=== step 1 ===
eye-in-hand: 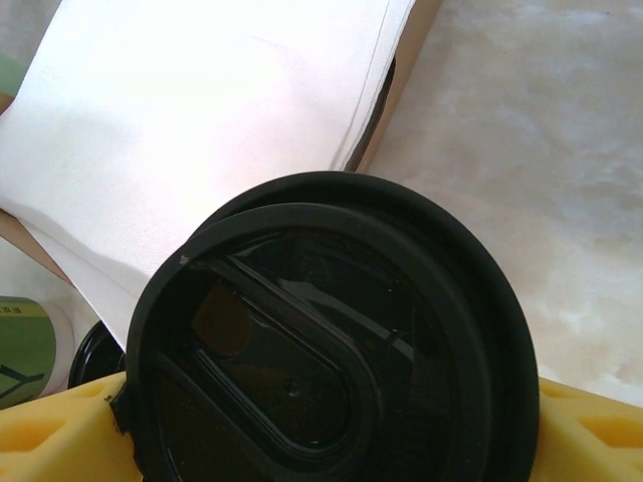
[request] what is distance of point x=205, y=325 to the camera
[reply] about 88 millimeters
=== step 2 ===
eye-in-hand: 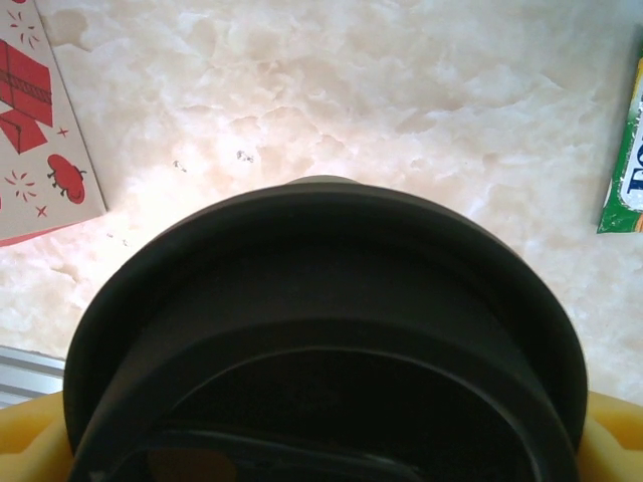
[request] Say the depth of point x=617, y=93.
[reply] about 287 millimeters
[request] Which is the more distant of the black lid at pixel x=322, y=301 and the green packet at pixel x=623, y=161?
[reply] the green packet
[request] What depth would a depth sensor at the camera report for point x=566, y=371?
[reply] about 67 millimeters
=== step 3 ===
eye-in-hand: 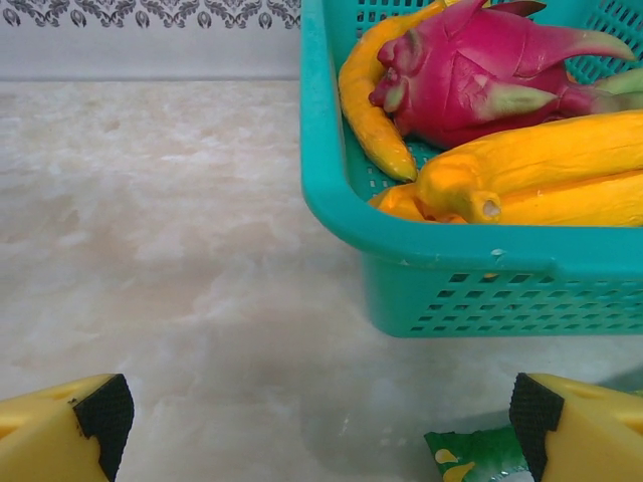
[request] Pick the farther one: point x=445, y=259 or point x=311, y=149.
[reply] point x=311, y=149
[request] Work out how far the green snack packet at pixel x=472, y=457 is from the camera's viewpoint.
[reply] about 145 millimeters
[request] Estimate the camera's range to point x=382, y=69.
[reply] about 320 millimeters
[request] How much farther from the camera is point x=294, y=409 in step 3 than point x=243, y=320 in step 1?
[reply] 88 millimeters
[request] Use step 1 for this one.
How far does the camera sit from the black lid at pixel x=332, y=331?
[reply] about 74 millimeters
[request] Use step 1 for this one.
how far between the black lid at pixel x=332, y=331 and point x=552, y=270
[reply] about 135 millimeters
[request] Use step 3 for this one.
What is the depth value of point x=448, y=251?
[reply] about 99 millimeters
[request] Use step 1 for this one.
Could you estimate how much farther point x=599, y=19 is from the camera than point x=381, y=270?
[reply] about 100 millimeters
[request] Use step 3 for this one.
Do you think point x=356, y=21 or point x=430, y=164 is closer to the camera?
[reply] point x=430, y=164
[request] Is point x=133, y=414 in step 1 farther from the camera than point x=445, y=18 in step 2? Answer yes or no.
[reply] no
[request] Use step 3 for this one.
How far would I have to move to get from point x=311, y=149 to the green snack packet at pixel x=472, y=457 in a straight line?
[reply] about 126 millimeters
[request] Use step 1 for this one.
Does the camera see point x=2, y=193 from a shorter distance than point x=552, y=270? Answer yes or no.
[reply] no
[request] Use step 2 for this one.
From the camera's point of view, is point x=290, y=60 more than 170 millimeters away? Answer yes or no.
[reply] yes
